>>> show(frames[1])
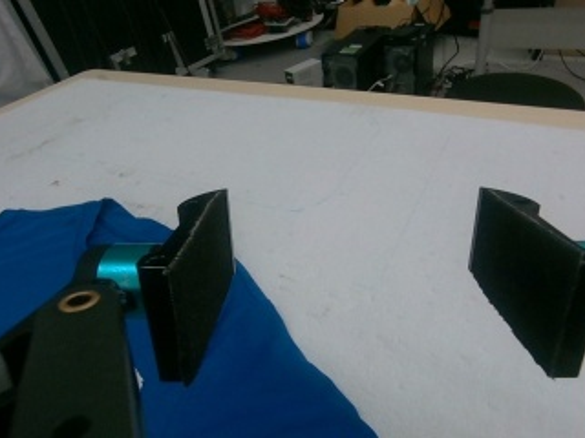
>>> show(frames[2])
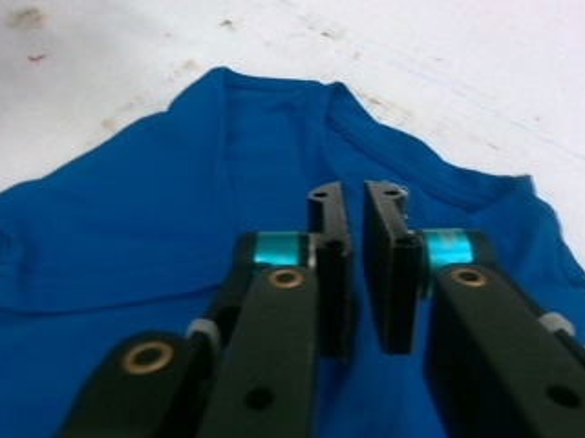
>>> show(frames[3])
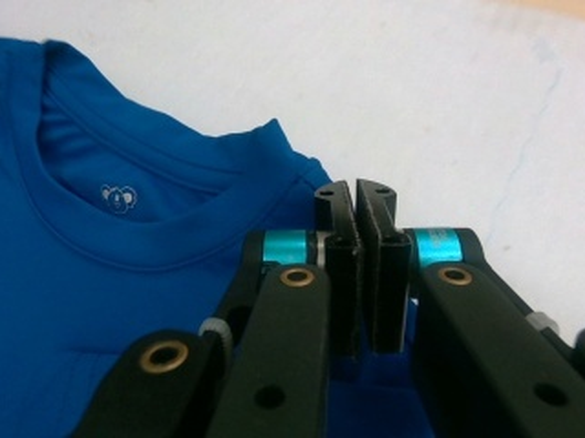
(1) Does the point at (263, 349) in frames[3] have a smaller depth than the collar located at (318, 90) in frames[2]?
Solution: yes
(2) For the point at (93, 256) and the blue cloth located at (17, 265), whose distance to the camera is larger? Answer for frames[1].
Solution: the blue cloth located at (17, 265)
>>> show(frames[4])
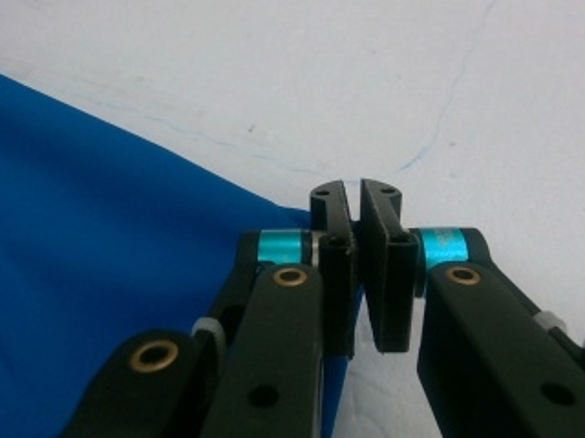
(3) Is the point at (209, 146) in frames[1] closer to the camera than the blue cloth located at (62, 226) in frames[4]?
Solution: no
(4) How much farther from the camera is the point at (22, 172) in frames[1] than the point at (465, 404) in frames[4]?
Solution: 41.3 cm
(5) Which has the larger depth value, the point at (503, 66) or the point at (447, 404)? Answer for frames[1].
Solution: the point at (503, 66)
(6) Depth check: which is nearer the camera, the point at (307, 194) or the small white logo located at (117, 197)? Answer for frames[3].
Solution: the point at (307, 194)
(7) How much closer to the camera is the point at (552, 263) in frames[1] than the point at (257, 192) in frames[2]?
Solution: 14.7 cm
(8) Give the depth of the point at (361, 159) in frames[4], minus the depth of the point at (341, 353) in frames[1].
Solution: -6.2 cm
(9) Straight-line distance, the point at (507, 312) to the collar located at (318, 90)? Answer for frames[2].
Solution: about 20.2 cm
